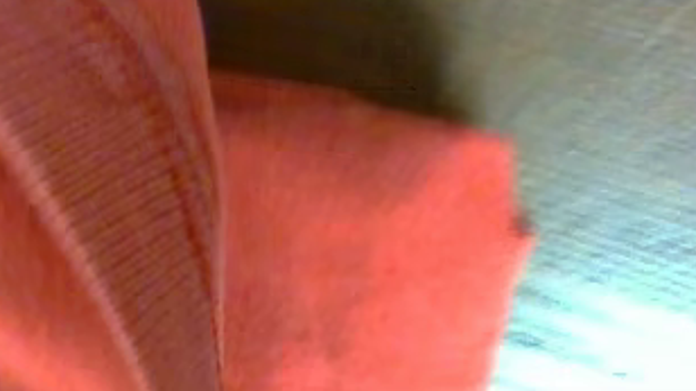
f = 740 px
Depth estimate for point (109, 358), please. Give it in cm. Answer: 13.4
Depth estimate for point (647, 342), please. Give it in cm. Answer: 16.2
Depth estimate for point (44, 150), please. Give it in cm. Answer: 8.8
